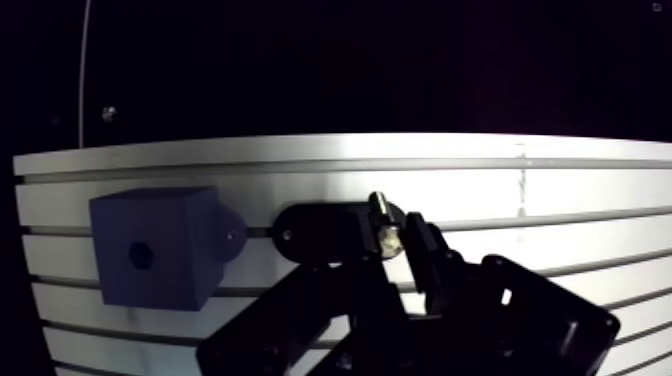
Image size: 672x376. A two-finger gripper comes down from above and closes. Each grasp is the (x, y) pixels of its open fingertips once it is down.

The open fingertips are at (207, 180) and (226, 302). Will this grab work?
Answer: Yes

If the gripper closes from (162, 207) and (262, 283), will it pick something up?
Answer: No

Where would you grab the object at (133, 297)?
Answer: [[196, 181], [224, 300]]

